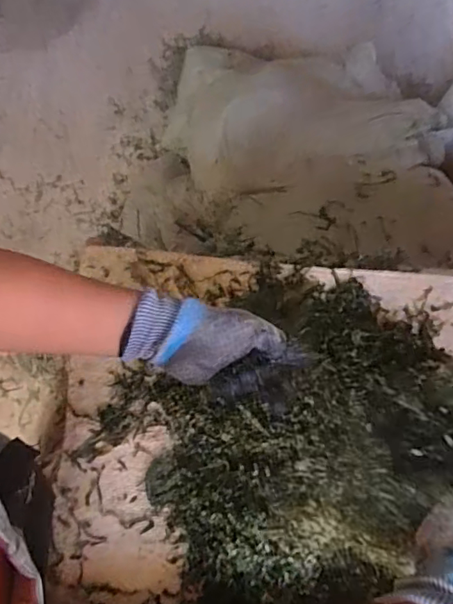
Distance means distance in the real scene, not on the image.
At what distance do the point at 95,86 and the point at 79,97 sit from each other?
0.203 feet

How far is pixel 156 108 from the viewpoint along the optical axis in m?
1.56

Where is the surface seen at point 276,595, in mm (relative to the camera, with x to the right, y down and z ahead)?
(49, 337, 591)

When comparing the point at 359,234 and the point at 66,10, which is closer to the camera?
the point at 359,234

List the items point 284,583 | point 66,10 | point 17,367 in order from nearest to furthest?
point 284,583 → point 17,367 → point 66,10

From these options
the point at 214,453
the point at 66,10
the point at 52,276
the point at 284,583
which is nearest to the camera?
the point at 52,276

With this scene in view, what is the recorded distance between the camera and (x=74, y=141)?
1511mm

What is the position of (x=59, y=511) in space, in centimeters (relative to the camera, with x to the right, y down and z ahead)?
(-21.3, 26.1, 59.6)

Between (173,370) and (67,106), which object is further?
(67,106)

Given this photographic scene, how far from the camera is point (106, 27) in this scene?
1.63 meters

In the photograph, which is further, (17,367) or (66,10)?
(66,10)

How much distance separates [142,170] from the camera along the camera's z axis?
4.943 feet

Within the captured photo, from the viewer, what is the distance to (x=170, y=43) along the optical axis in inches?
66.01

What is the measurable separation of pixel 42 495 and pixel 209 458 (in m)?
0.28

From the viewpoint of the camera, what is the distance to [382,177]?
1255mm

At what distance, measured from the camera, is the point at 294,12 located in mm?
1755

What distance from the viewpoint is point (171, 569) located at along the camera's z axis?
2.017 ft

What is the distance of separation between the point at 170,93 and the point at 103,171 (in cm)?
33.5

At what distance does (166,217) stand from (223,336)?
77.8 cm

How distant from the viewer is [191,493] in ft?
2.09

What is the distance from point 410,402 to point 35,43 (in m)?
1.58

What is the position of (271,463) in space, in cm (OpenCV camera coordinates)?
(4.5, 19.9, 63.6)

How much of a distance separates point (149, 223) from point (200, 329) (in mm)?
794
